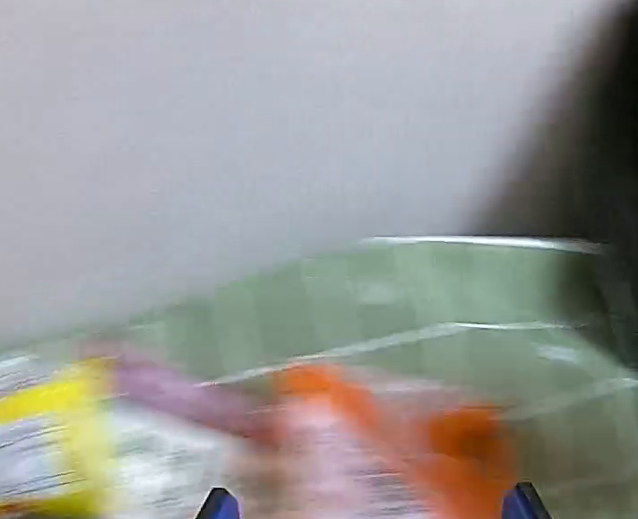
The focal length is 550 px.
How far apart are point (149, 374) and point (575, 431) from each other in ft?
0.702

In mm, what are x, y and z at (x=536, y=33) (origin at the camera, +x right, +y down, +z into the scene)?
(105, -120, 250)

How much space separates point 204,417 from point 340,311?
8.0 centimetres

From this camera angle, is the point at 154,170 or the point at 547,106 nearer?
the point at 154,170

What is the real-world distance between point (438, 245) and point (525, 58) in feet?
0.359

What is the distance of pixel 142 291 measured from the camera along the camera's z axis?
260 millimetres

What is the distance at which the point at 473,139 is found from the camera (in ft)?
0.927

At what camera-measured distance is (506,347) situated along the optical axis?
264 mm

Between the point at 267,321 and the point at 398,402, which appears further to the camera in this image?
the point at 267,321

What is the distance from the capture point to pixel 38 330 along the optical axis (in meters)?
0.245

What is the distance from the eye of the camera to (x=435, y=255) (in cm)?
27.5

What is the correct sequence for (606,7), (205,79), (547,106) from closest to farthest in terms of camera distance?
(205,79) < (606,7) < (547,106)

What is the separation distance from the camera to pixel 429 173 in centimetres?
28.7

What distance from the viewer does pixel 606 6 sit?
0.815ft

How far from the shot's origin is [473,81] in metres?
0.257

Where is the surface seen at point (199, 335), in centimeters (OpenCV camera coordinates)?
(-5.8, 3.5, 26.0)

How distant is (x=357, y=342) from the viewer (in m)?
0.255

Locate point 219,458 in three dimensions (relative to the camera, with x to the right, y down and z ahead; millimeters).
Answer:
(-40, 76, 203)

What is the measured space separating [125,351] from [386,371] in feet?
0.414

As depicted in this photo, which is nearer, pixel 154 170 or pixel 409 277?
pixel 154 170

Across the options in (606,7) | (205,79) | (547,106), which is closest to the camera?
(205,79)

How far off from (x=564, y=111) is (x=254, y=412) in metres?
0.238
